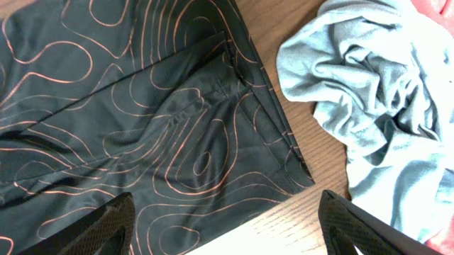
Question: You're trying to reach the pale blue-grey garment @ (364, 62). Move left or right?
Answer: Right

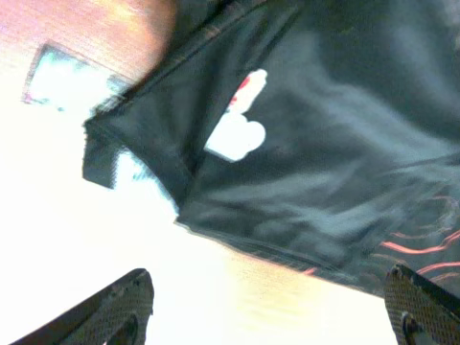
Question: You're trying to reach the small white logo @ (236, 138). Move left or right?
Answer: Left

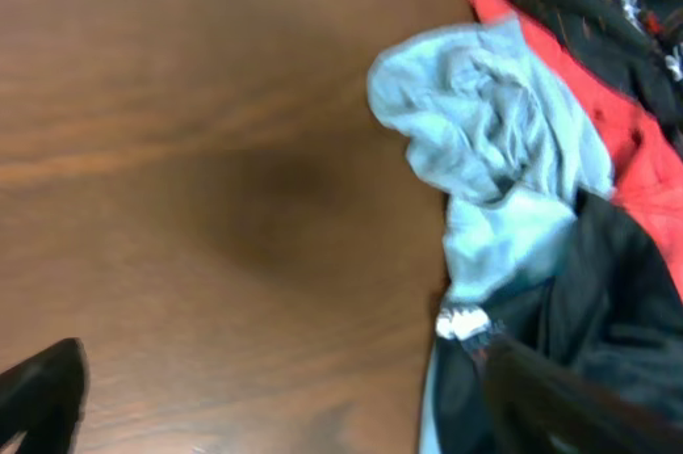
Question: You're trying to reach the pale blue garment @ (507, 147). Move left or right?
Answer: Right

